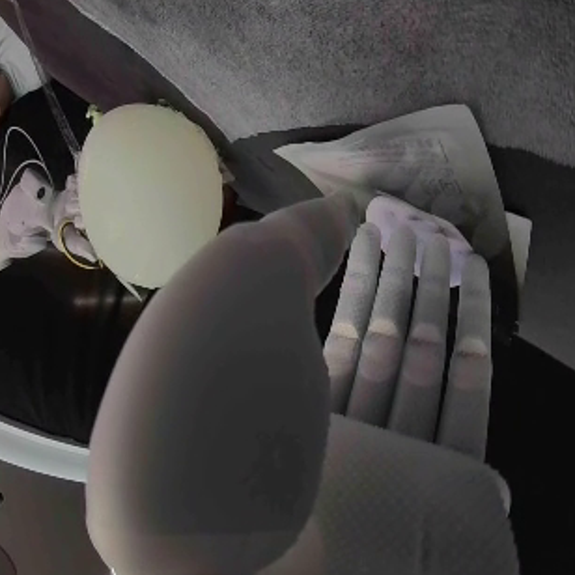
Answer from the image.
Estimate how far from the lens the point at [90, 139] is.
A) 19.6 centimeters
B) 11.6 centimeters
Answer:
A
i need the depth for the point at [137, 92]
A) 16.1 centimeters
B) 37.4 centimeters
C) 57.0 centimeters
D) 24.5 centimeters
Answer:
D
whats closer to the camera the point at [372, 81] or the point at [295, 120]
A) the point at [295, 120]
B) the point at [372, 81]
Answer:
B
Say how far the point at [295, 120] is from the point at [90, 139].
A) 21.8 centimeters
B) 32.5 centimeters
Answer:
A
Need the camera-distance difference: the point at [126, 126] minus the point at [320, 60].
A) 7.0 centimeters
B) 11.2 centimeters
Answer:
B
What depth would a depth sensor at the camera report for the point at [211, 79]?
A) 22.5 centimeters
B) 14.1 centimeters
Answer:
B
For the log: distance between the point at [211, 79] and the point at [126, 126]?
A) 12.2 centimeters
B) 37.9 centimeters
C) 21.5 centimeters
Answer:
A
